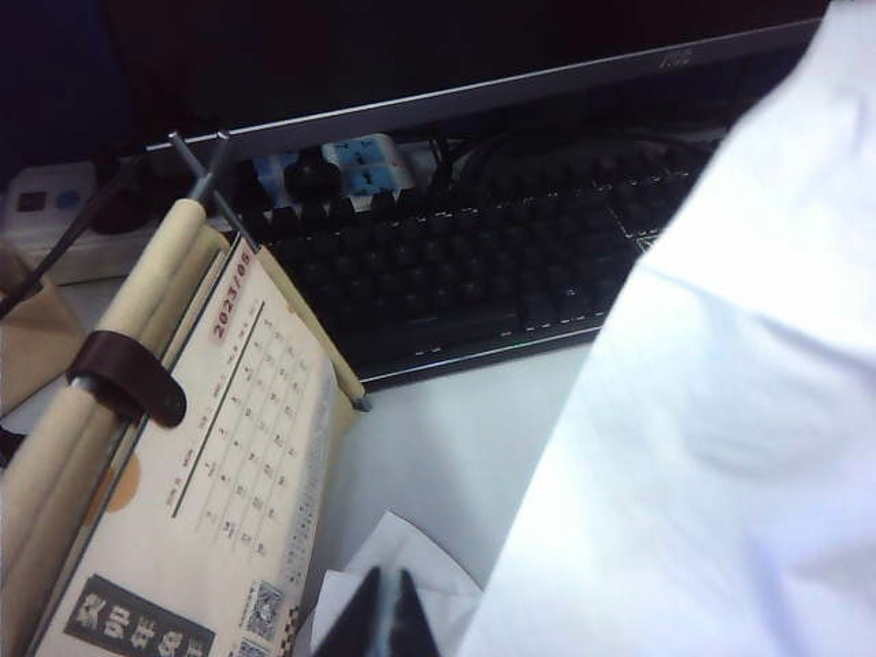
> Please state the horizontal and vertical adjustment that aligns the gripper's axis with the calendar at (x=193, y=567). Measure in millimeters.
It's 79 millimeters to the left and 95 millimeters down in the gripper's frame.
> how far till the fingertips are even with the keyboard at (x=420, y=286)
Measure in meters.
0.282 meters forward.
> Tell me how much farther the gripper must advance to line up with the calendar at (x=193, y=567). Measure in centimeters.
8.2 centimeters or so.
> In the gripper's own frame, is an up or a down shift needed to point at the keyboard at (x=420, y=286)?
You'd move down.
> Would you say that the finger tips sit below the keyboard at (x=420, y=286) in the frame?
Yes.
